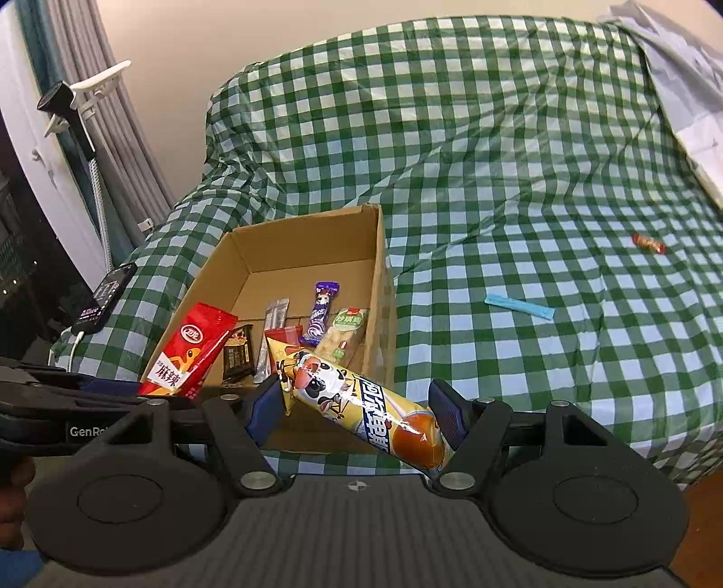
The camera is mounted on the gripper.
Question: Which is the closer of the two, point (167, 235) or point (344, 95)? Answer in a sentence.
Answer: In this photo, of point (167, 235) and point (344, 95), the one closer to the camera is point (167, 235).

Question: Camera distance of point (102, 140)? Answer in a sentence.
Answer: The estimated depth of point (102, 140) from the camera is 25.2 inches.

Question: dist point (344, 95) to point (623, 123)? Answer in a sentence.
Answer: The direct distance between point (344, 95) and point (623, 123) works out to 26.9 inches.

